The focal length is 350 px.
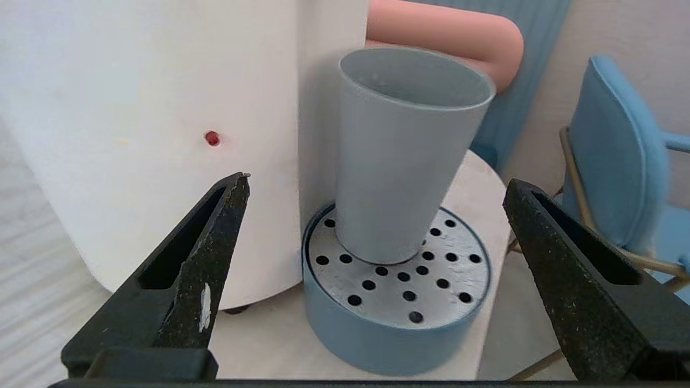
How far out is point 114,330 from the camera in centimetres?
7.0

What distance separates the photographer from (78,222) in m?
0.205

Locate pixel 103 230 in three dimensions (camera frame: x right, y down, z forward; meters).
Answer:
(-0.145, 0.020, 0.207)

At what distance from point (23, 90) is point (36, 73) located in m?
0.014

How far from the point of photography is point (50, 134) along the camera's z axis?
17.0 cm

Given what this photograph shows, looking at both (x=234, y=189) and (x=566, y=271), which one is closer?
(x=566, y=271)

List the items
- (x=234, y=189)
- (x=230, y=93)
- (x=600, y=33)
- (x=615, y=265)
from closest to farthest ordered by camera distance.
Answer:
(x=615, y=265), (x=234, y=189), (x=230, y=93), (x=600, y=33)

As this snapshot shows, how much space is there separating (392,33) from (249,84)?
1021 millimetres

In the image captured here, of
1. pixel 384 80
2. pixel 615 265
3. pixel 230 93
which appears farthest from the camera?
pixel 384 80

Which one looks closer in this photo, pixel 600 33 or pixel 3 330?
pixel 3 330

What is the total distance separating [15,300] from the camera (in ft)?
0.855

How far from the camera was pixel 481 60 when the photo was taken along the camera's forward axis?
41.34 inches

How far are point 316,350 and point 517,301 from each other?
114.9cm

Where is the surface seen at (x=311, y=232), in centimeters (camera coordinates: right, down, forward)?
(-2.4, 2.4, 24.2)

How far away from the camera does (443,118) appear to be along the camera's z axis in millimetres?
156

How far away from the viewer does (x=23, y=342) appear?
0.731 ft

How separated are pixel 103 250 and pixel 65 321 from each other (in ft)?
0.255

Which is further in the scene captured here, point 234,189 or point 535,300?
point 535,300

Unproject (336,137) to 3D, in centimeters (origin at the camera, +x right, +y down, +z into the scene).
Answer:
(-0.6, -3.8, 22.4)

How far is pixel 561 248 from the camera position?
9.3 cm

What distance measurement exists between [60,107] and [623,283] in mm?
221

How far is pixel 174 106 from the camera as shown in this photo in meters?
0.156

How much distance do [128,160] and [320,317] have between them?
0.142 metres
